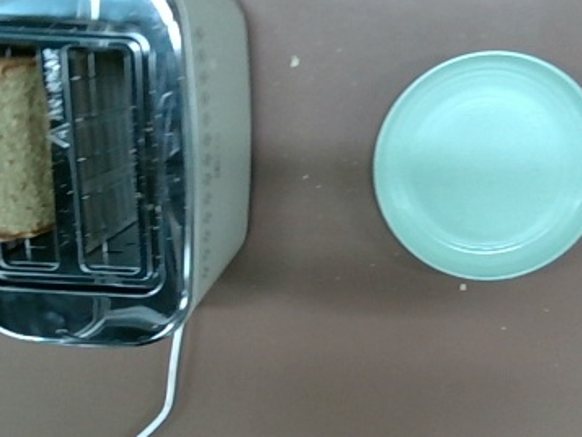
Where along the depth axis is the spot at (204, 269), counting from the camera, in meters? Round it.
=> That's 0.45 m.
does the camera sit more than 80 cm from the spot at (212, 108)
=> no
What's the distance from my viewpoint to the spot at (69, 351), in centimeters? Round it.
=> Maybe 66 cm.
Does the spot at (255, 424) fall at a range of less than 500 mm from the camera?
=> no
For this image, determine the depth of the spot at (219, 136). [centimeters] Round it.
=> 45 cm.
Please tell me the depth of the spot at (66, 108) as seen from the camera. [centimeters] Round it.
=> Maybe 40 cm.
